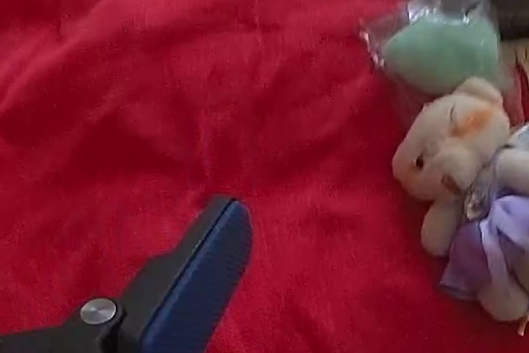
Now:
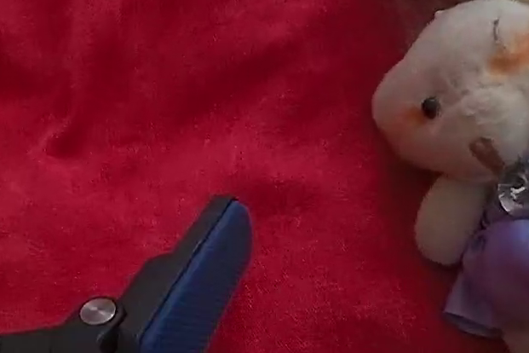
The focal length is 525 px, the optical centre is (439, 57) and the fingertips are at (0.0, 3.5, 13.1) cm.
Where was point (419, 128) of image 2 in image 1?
[415, 174]
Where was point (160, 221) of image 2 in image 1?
[266, 241]
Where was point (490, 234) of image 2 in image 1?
[460, 233]
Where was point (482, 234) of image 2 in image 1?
[457, 234]
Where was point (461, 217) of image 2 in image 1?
[446, 226]
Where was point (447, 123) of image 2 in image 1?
[428, 169]
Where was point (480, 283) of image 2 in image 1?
[457, 263]
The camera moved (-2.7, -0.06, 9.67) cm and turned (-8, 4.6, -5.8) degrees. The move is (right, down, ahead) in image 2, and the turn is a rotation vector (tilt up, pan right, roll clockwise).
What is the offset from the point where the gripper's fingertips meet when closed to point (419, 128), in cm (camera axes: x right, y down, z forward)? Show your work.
In image 1: (415, 174)
Lens distortion: small
Without the rotation = (415, 174) rotated by (8, -4.6, 5.8) degrees = (366, 95)
Shift in x = 366 - 419 = -53 px
Pixels from centre = 366 - 439 = -73 px
Depth = (focal length · move right - pixels from centre · move ahead) / shift = (525 · (-2.7) - (-73) · 9.67) / (-53) = (-1417.5 - (-705.91)) / (-53) = -711.59 / (-53) = 13.4 cm
Right of the camera = (x - centre x) · depth / focal length = (419 - 439) · 13.4 / 525 = -0.5 cm
Down from the camera = (y - centre y) · depth / focal length = (128 - 57) · 13.4 / 525 = 1.8 cm
From the fingertips = (right, down, depth) - fingertips = (-0.5, 1.8, 13.4) - (0.0, 3.5, 13.1) = (-0.5, -1.7, 0.3) cm
Between the fingers? maybe
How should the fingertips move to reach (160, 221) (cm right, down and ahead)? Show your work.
In image 1: (266, 241)
Lens distortion: significant, but it mostly cancels in the depth
Without the rotation = (266, 241) rotated by (8, -4.6, 5.8) degrees = (211, 146)
Shift in y = 146 - 221 = -75 px
Pixels from centre = 146 - 57 = 89 px
Depth = (focal length · move down - pixels from centre · move ahead) / shift = (525 · (-0.06) - 89 · 9.67) / (-75) = (-31.5 - 860.63) / (-75) = -892.13 / (-75) = 11.9 cm
Right of the camera ≈ -7.3 cm
Down from the camera ≈ 4.3 cm
From the fingertips = (right, down, depth) - fingertips = (-7.3, 4.3, 11.9) - (0.0, 3.5, 13.1) = (-7.3, 0.8, -1.2) cm
Between the fingers? no
